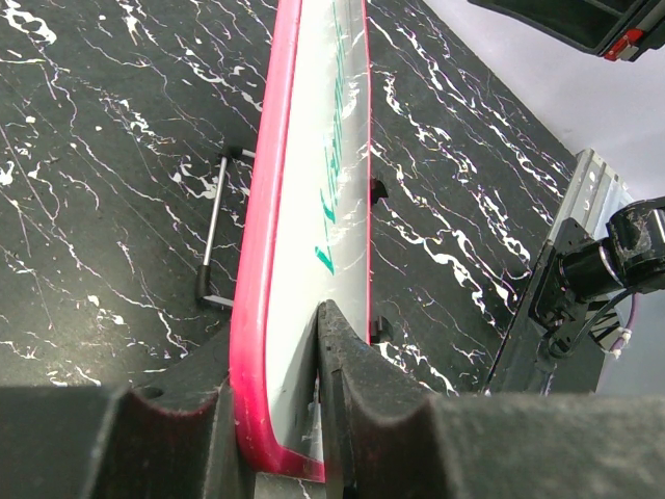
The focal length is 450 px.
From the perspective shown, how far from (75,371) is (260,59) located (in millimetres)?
351

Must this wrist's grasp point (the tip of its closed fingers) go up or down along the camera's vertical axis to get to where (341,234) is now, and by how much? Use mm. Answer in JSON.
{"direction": "up", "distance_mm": 25}

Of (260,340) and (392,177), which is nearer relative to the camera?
(260,340)

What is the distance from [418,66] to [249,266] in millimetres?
600

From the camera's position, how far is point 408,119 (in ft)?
1.829

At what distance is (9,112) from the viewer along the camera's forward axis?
0.314m

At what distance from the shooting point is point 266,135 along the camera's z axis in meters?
0.099

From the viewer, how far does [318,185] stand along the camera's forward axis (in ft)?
0.466

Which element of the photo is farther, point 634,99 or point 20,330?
point 634,99

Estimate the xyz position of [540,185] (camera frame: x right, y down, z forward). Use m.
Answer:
(0.290, -0.089, 0.652)

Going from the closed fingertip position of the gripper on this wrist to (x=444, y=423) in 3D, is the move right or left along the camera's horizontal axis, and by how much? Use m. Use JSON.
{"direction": "right", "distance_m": 0.023}

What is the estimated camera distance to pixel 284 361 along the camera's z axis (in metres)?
0.096

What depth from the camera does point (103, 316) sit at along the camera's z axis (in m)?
0.294

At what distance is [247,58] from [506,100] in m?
0.424

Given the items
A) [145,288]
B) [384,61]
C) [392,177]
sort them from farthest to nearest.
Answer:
[384,61], [392,177], [145,288]

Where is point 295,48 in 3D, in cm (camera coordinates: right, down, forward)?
(-0.9, -5.1, 11.3)

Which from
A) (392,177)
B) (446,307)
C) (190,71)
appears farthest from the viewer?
(392,177)

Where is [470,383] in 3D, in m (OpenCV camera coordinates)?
(0.132, 0.128, 0.441)

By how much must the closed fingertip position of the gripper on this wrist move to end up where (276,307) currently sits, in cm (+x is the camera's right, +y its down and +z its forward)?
(0.4, -0.7, -5.6)

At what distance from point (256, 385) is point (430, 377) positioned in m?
0.365

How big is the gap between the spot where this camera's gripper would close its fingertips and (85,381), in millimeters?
202

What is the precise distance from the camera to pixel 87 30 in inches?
14.80

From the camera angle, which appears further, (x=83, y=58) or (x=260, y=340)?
(x=83, y=58)

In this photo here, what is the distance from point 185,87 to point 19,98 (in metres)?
0.137

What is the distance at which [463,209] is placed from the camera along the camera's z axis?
0.541 m

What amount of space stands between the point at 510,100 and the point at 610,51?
0.471 metres

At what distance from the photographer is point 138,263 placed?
321mm
